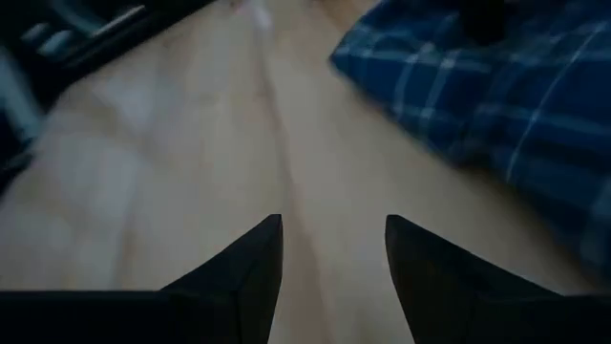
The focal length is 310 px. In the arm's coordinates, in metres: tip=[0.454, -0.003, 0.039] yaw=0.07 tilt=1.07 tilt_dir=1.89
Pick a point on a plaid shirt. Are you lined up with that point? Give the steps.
Plaid shirt: at (503, 104)
Where the gripper would land if lowered straight down: (371, 271)
Offset right in the picture: about 0.071 m
Offset up in the picture: about 0.048 m
Picture right, in the arm's axes = (cos(yaw), sin(yaw)) = (cos(0.07), sin(0.07)) = (0.998, 0.070)
Picture up, in the arm's axes = (-sin(yaw), cos(yaw)) = (-0.070, 0.998)
Move = offset right * picture right + offset up * picture up = 0.071 * (0.998, 0.070) + 0.048 * (-0.070, 0.998) = (0.067, 0.053) m
Target = tip + move = (0.454, -0.003) + (0.067, 0.053) = (0.521, 0.050) m
Distance to move = sqrt(0.067^2 + 0.053^2) = 0.085 m
Lined up (within 0.02 m)? 0.085 >= 0.02, so no
